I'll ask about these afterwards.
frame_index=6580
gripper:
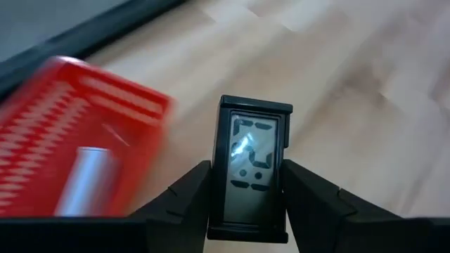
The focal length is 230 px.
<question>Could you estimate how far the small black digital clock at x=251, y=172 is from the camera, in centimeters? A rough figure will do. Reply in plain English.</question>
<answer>Relative to the camera, the small black digital clock at x=251, y=172 sits at a depth of 10 cm.</answer>
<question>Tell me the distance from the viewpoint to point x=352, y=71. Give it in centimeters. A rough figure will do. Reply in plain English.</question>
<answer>The camera sees point x=352, y=71 at a depth of 29 cm.</answer>
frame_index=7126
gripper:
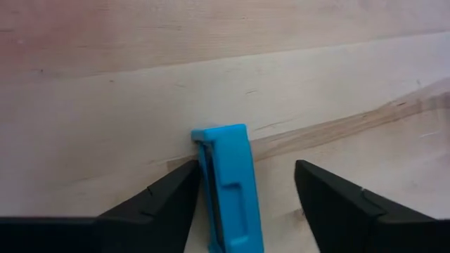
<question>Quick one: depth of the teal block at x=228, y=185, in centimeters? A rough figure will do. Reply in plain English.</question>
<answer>The camera sees the teal block at x=228, y=185 at a depth of 9 cm.</answer>
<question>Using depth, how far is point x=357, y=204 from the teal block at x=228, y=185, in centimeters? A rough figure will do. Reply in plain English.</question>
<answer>In the real scene, point x=357, y=204 and the teal block at x=228, y=185 are separated by 5 cm, point to point.</answer>
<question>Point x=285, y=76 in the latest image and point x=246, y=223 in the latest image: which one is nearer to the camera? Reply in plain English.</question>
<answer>Looking at point x=285, y=76 in the latest image and point x=246, y=223 in the latest image, what sits nearer the lens is point x=246, y=223 in the latest image.</answer>
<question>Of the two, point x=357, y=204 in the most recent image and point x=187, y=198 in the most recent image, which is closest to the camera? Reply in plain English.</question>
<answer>Comparing point x=357, y=204 in the most recent image and point x=187, y=198 in the most recent image, the smaller distance from the camera belongs to point x=357, y=204 in the most recent image.</answer>
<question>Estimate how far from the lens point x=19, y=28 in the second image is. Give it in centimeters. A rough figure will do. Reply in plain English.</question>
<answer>Along the camera's viewing axis, point x=19, y=28 in the second image is 9 cm out.</answer>
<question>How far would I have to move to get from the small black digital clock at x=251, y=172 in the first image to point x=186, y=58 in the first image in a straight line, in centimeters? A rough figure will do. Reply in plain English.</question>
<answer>In the real scene, the small black digital clock at x=251, y=172 in the first image and point x=186, y=58 in the first image are separated by 22 cm, point to point.</answer>
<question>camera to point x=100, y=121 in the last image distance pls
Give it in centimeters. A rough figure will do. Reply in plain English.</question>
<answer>Seen from the camera, point x=100, y=121 in the last image lies at a depth of 10 cm.</answer>
